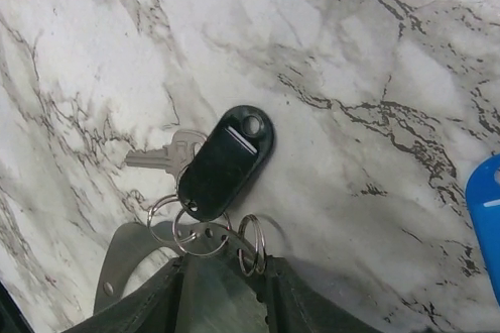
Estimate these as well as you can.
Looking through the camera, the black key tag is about 14.1 cm away.
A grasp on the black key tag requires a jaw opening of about 2.1 cm.
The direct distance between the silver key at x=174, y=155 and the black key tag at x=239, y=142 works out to 4.0 cm.
